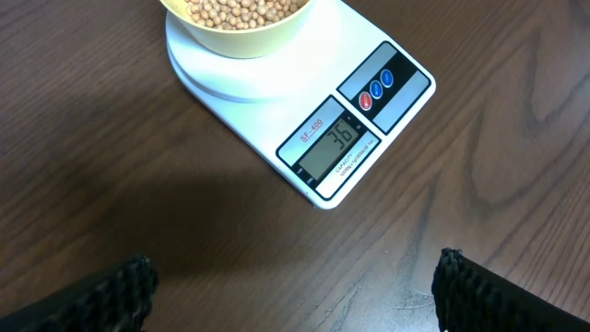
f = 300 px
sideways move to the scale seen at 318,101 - right: 1.7 cm
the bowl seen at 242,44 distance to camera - 21.0 cm
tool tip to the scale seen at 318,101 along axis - 16.5 cm
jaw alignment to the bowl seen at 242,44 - left: 3.8 cm, up: 5.7 cm
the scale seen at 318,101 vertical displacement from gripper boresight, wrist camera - up: 1.3 cm
